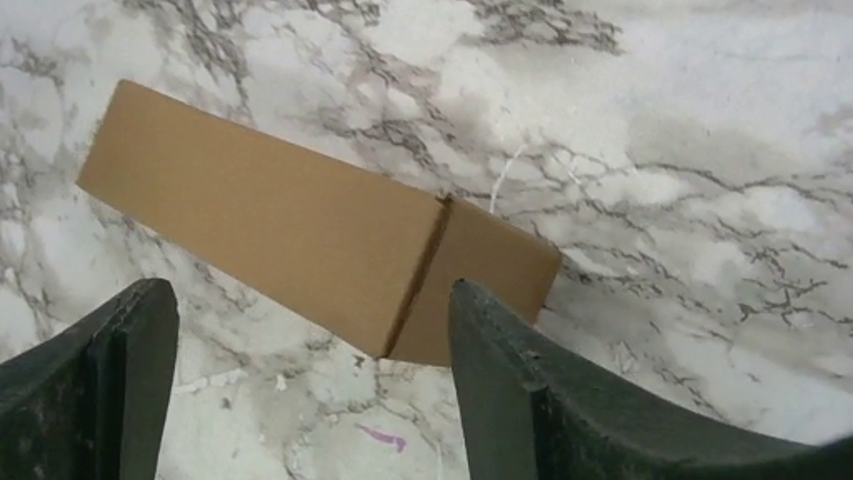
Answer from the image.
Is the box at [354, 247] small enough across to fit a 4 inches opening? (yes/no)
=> yes
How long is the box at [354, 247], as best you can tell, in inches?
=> 7.7
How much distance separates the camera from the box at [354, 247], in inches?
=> 8.7
